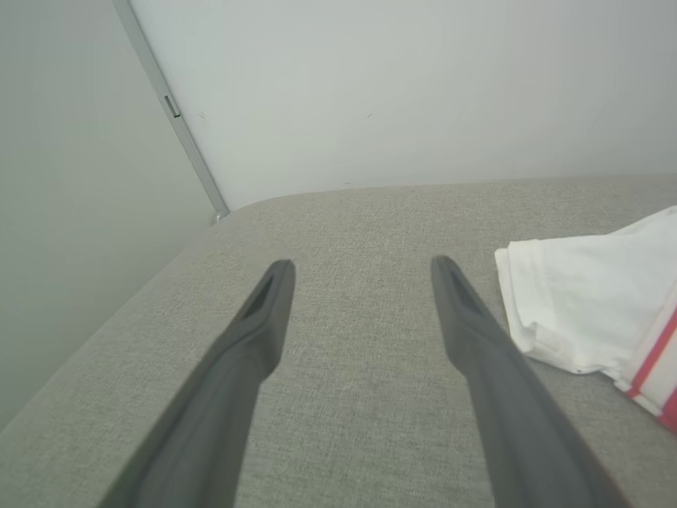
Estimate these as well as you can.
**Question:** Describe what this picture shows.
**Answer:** Two grey gripper fingers reach over a grey textured surface with pale upright panels behind and to the left, and a folded white cloth with red markings lies at the right edge.

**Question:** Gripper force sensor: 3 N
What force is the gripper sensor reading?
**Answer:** 3 N

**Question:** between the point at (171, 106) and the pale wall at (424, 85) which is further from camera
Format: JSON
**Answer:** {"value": "point at (171, 106)"}

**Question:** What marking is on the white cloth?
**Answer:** Red stripes

